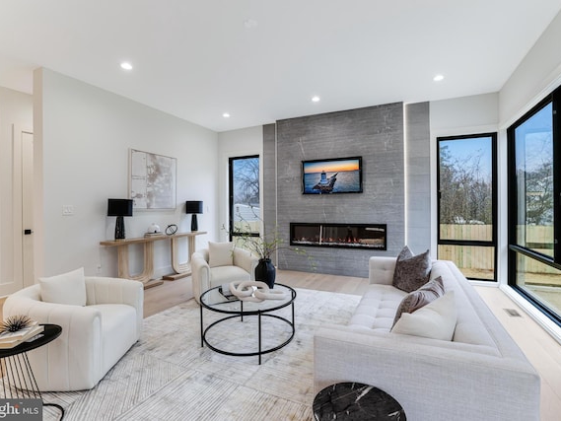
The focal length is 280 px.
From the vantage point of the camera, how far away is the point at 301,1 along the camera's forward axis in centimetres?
240

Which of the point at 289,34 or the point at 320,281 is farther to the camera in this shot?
the point at 320,281

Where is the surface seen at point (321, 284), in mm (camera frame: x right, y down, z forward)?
(683, 1202, 4573)

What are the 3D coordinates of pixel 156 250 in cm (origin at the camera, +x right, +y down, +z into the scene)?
(-220, 72, 512)

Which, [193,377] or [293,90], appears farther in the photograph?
[293,90]

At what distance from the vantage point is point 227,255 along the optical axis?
4155 millimetres

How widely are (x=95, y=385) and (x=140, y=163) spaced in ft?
11.9

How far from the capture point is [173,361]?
233 cm

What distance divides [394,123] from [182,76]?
3.37m

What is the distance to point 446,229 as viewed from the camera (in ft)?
15.2

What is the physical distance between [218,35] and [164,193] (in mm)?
3147

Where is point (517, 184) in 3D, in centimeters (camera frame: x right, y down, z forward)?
(341, -37, 394)

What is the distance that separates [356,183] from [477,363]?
4.05 m

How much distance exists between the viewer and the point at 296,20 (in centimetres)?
265

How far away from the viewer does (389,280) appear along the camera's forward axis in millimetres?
3159

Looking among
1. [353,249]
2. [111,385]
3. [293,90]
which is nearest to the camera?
[111,385]

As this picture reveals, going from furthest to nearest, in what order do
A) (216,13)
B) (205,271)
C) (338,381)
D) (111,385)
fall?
(205,271) > (216,13) > (111,385) > (338,381)

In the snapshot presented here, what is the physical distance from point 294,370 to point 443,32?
3447 mm

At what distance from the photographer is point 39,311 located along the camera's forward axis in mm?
1950

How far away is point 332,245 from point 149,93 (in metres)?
3.94

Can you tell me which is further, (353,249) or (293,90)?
(353,249)

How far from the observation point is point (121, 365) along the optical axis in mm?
2280

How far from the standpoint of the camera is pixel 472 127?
14.4ft
